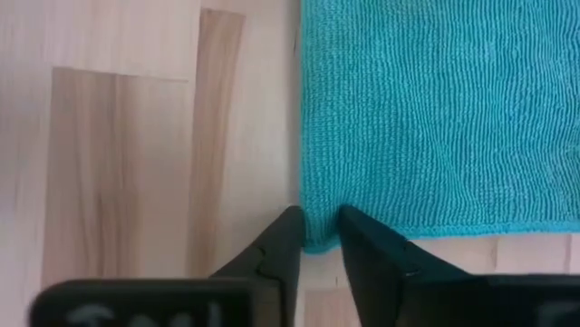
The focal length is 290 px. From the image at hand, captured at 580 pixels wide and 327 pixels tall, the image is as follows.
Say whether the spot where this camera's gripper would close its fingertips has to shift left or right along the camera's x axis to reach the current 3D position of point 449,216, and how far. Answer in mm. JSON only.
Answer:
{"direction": "right", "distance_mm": 57}

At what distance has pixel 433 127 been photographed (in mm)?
123

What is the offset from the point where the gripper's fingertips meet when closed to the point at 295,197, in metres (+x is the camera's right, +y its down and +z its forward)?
(-0.009, -0.006, 0.000)

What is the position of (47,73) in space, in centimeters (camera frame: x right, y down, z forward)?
(-7.3, -2.8, 8.8)

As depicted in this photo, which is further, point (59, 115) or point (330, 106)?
point (330, 106)

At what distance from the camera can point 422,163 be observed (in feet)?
0.399

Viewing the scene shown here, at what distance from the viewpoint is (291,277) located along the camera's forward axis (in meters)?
0.074

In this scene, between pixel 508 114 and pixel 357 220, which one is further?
pixel 508 114

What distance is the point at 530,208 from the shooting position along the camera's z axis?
13.1cm

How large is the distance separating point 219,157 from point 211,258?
0.035 meters

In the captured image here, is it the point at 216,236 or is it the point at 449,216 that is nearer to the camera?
the point at 216,236

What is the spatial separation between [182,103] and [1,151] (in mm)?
53

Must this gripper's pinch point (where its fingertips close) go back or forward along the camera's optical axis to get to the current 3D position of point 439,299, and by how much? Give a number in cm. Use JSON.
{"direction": "back", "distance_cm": 6.0}

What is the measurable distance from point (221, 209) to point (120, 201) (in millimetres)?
32

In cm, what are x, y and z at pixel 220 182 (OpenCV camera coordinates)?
(-2.4, 0.6, 10.1)

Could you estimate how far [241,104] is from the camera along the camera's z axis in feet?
0.336

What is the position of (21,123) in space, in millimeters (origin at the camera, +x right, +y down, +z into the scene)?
(-80, -12, 86)

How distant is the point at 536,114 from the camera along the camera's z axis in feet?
0.428

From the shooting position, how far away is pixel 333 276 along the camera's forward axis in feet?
0.369

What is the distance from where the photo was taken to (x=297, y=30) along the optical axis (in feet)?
0.363

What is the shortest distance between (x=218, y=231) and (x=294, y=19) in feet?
0.266

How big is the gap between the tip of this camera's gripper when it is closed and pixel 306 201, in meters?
0.007

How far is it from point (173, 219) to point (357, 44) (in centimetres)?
9.5

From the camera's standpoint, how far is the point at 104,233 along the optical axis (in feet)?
0.303

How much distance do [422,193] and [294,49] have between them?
78 millimetres
